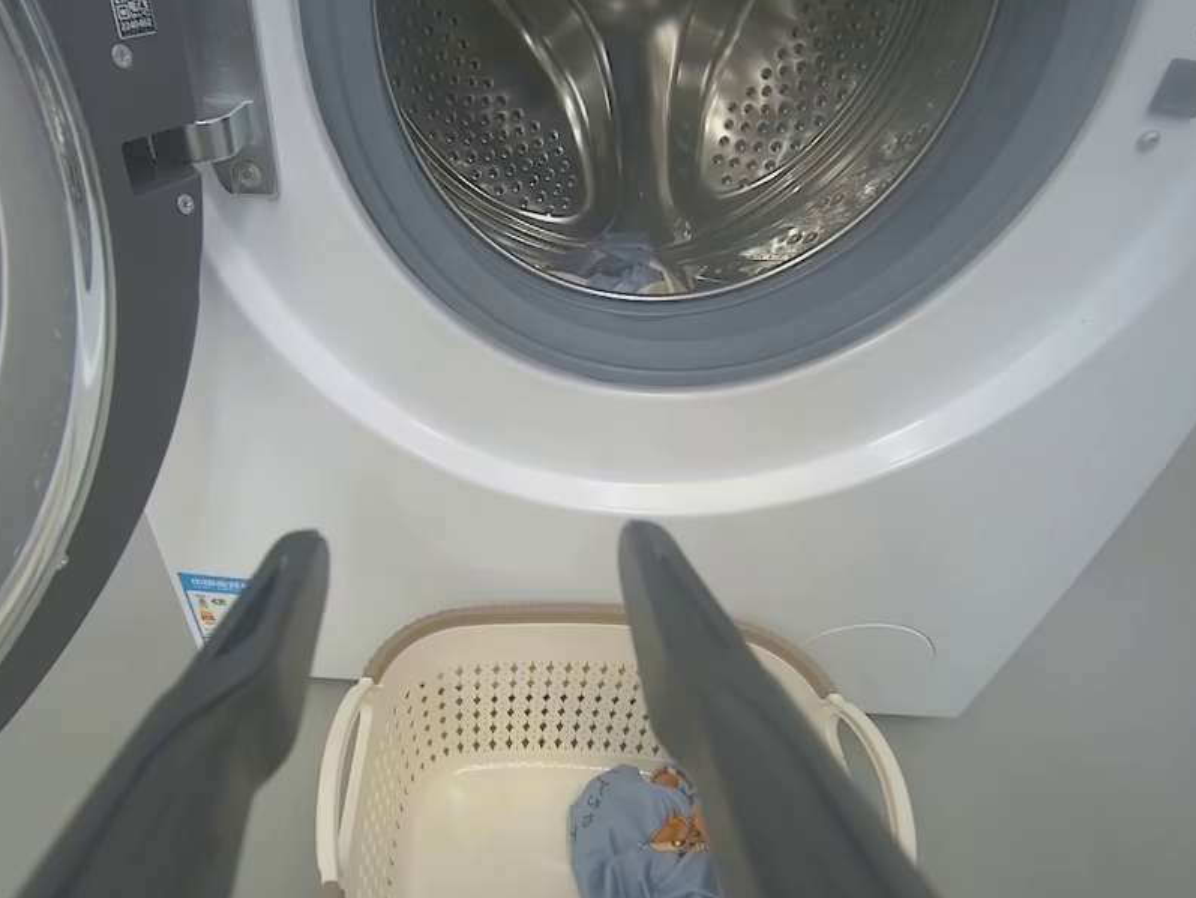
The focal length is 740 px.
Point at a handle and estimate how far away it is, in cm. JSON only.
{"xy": [336, 795], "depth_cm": 36.2}
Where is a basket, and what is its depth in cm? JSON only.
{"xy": [489, 712], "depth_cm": 50.3}
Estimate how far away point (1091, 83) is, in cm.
28.2
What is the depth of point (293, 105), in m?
0.309
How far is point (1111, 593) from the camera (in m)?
0.657
